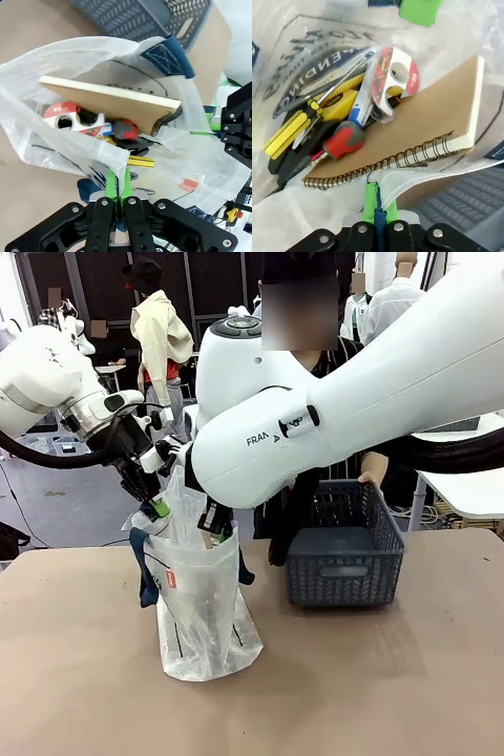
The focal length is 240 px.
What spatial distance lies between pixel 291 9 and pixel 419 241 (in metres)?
0.343

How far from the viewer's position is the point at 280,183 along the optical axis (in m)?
0.277

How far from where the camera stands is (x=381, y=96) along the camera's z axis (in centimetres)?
26.2

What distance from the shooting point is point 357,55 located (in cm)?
31.4

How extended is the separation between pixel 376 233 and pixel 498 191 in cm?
28.6

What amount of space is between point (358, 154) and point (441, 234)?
0.156 meters

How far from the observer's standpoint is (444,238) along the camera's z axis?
88 millimetres

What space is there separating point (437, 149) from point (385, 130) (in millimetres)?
90

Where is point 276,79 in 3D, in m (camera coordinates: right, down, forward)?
(-0.142, -0.067, 0.308)

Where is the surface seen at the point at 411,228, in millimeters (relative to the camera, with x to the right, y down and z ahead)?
(17, 48, 104)

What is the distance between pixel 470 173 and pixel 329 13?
14.55 inches

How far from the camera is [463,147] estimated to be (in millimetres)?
149

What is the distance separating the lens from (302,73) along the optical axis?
31.1 cm

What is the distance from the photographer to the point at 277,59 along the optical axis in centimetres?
30.7

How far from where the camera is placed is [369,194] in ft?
0.443

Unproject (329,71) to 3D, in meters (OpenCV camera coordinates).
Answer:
(-0.065, -0.074, 0.308)

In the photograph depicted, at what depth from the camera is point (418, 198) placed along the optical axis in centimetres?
40.3

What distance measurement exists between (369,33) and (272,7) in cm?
15.5
